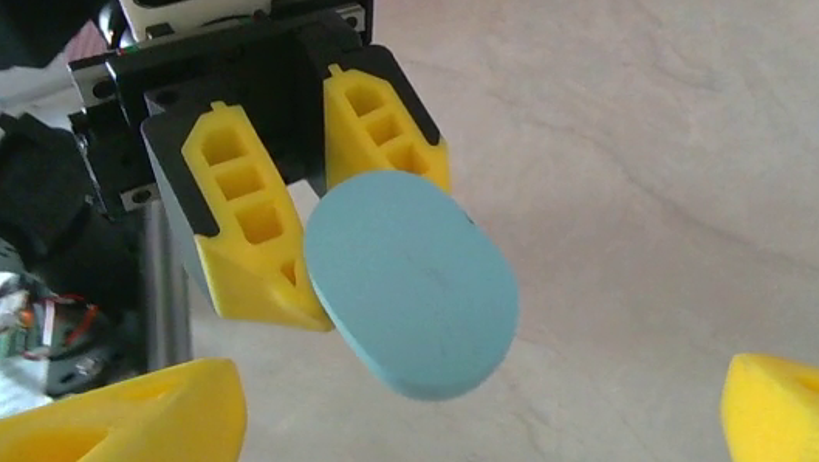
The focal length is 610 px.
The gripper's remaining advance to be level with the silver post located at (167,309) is 296 millimetres.
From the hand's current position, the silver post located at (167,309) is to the left.
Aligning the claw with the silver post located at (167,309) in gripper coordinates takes 236 millimetres left and 234 millimetres down.
